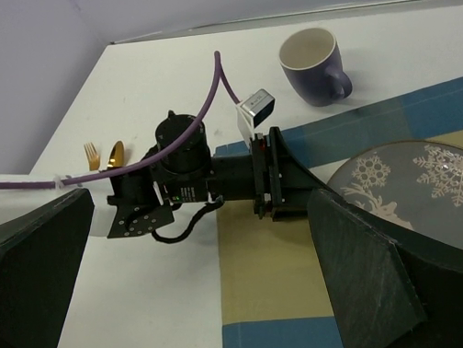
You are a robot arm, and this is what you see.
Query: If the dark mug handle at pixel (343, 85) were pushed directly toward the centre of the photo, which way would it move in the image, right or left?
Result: left
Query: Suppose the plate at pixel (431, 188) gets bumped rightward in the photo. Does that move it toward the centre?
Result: no
